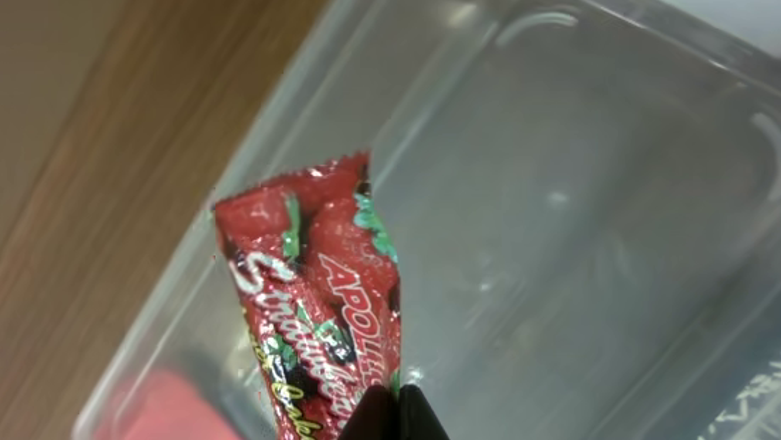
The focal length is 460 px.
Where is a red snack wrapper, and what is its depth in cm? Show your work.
Location: (315, 324)
Edges: (251, 343), (399, 303)
Apparent span = sqrt((399 - 251)^2 + (343 - 303)^2) = 153 px
Real span: about 3.6 cm
Depth = focal length * real span / apparent span = 460 * 3.6 / 153 = 10.8 cm
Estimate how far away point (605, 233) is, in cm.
22.0
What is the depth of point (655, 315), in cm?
21.0
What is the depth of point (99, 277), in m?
0.347
